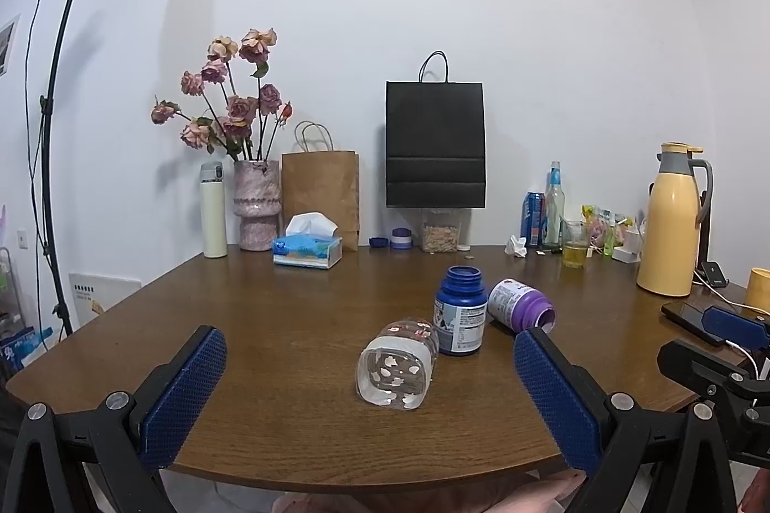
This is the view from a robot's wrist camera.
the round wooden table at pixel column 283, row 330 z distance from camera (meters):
0.427
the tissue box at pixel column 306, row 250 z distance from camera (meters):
0.720
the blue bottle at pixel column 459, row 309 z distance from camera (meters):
0.359
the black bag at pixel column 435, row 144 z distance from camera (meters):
0.809
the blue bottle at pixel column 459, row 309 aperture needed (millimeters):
62
